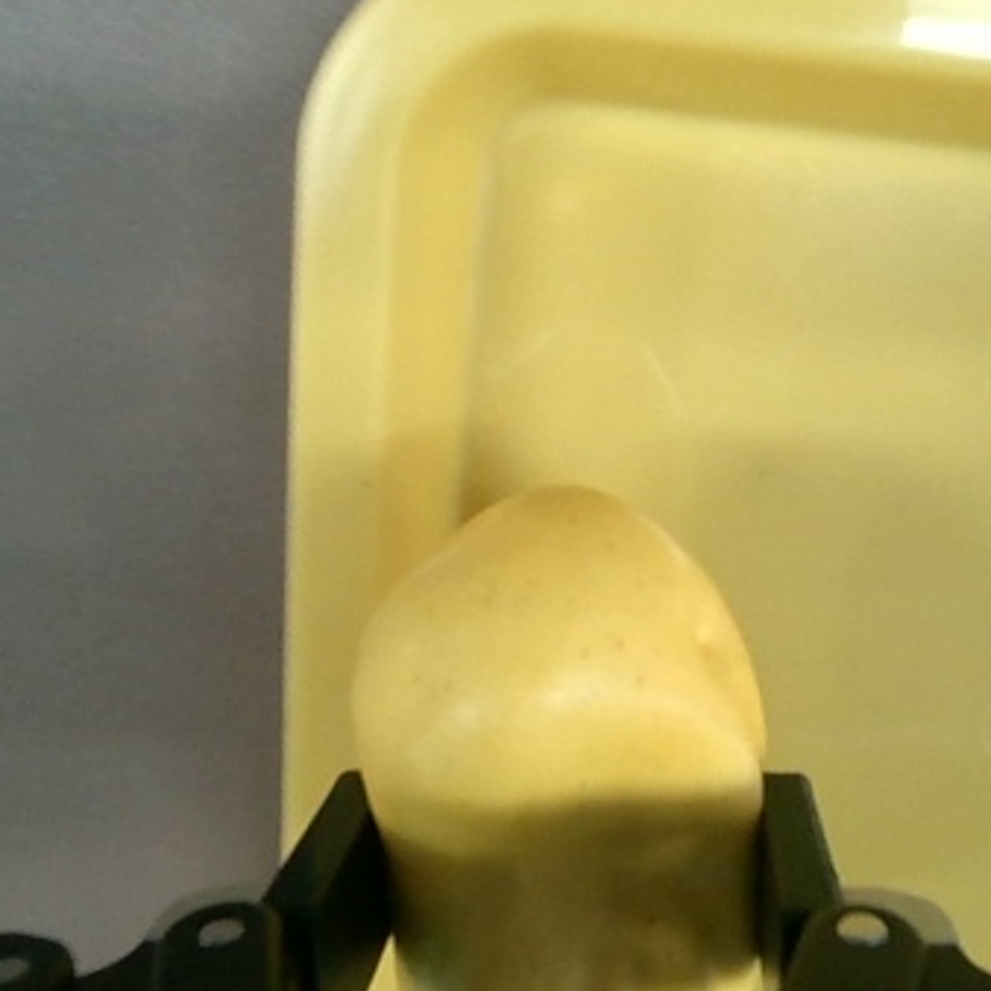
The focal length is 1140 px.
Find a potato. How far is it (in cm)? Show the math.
Pixel: (552, 763)
Edge pixels: (376, 815), (757, 815)
Size in the image = 757 - 376 = 381 px
Actual size ≈ 4.6 cm
Distance from the camera = focal length × actual size / size in the image = 1140 × 4.6 / 381 = 13.8 cm
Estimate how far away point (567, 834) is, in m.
0.133
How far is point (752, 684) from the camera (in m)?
0.151
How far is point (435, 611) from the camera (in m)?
0.139
